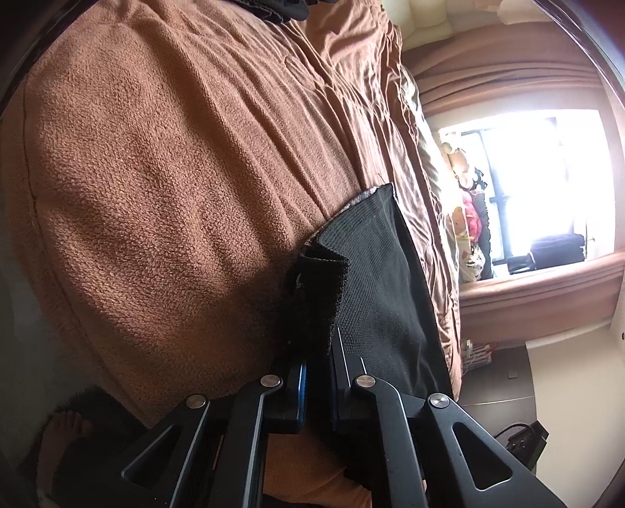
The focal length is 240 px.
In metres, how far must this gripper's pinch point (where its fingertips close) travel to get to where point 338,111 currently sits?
0.257

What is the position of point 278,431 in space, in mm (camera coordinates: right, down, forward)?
(-11, 52, 64)

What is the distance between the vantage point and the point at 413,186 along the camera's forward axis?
0.565m

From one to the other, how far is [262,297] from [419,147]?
38.77 inches

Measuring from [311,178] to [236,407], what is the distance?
159 millimetres

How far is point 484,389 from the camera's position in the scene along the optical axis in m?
1.436

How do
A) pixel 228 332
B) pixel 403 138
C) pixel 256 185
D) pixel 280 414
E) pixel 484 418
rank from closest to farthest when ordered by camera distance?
pixel 280 414 < pixel 228 332 < pixel 256 185 < pixel 403 138 < pixel 484 418

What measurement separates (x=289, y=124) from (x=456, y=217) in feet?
5.725

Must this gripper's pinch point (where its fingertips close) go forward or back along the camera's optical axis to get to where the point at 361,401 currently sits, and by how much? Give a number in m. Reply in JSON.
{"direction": "back", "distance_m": 0.060}

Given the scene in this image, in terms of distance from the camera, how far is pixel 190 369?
0.242ft

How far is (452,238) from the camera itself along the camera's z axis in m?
1.320

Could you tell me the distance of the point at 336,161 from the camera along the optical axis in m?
0.226

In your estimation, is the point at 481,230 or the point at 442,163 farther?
the point at 481,230

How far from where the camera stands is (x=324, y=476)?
0.115 metres

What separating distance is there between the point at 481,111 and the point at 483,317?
1561mm

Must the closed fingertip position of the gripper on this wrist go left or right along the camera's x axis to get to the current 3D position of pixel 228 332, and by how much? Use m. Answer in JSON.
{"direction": "left", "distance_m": 0.034}

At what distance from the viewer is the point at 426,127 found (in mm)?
1045

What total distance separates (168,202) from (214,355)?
0.199 feet

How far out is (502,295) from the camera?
1413 millimetres

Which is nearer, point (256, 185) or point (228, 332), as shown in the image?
point (228, 332)

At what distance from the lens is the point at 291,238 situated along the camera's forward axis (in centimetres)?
13.3

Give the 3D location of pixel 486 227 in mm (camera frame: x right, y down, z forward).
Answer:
(1438, -354, 1583)

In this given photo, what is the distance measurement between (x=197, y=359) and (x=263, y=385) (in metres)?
0.027

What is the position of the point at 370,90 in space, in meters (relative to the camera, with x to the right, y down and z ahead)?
(0.141, -0.440, 0.457)

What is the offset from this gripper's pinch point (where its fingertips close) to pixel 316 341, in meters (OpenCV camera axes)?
(0.002, -0.004, -0.029)

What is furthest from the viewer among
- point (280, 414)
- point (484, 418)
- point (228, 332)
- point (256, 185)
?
point (484, 418)
